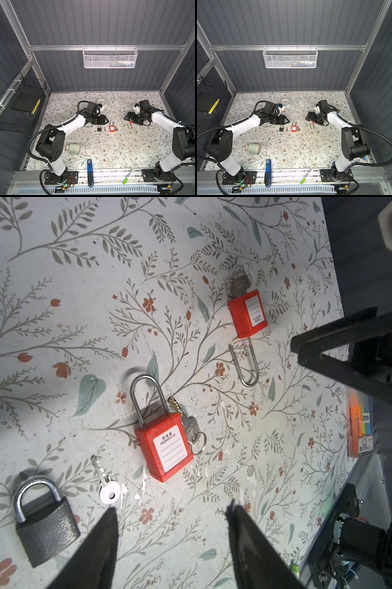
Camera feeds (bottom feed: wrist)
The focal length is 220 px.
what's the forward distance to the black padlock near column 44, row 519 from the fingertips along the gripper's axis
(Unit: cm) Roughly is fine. 3 cm
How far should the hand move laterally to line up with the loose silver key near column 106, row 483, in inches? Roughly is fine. 2 in left
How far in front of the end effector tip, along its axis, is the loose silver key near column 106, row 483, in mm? 70 mm
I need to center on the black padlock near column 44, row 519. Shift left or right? left
